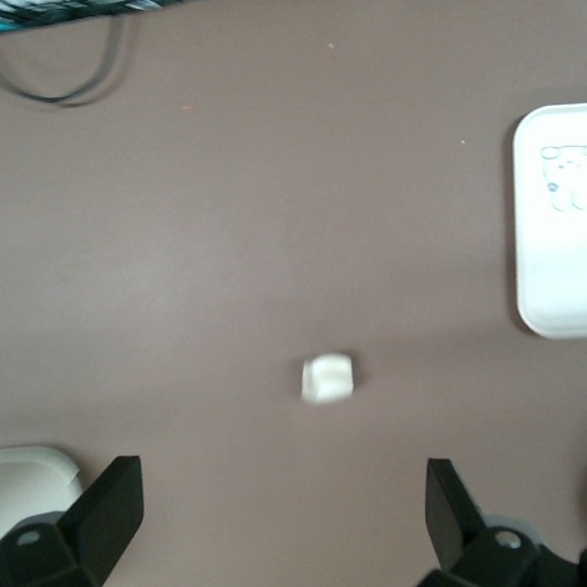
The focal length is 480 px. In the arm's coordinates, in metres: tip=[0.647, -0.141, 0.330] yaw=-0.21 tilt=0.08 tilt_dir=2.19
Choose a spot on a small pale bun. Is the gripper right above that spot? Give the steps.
Small pale bun: at (328, 378)
Going straight down, the gripper lands at: (323, 353)
Error right in the picture ≈ 0.005 m
Error up in the picture ≈ -0.022 m
Picture right, in the arm's axes = (cos(yaw), sin(yaw)) = (cos(-0.21), sin(-0.21)) = (0.978, -0.208)
Picture up, in the arm's axes = (-sin(yaw), cos(yaw)) = (0.208, 0.978)
Move = error right * picture right + error up * picture up = 0.005 * (0.978, -0.208) + (-0.022) * (0.208, 0.978) = (0.000, -0.023) m
Goal = tip + move = (0.647, -0.141) + (0.000, -0.023) = (0.647, -0.164) m
Length of the move = sqrt(0.000^2 + (-0.023)^2) = 0.023 m
Lined up (within 0.02 m)? 0.023 >= 0.02, so no
